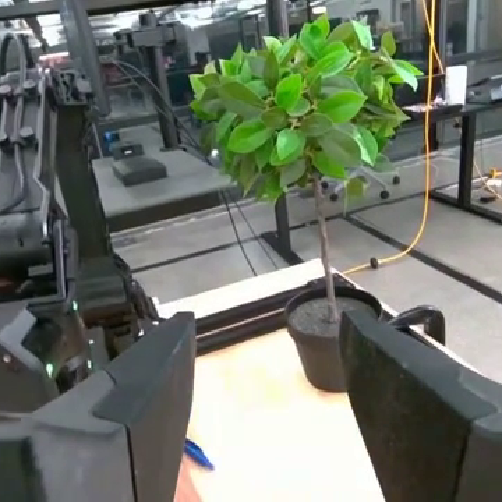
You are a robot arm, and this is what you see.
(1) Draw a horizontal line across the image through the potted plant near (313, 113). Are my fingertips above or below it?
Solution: In the image, the fingertips are below the potted plant near (313, 113).
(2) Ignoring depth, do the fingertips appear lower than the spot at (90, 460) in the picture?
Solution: No.
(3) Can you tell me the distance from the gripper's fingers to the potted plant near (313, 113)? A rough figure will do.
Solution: 12 in, roughly.
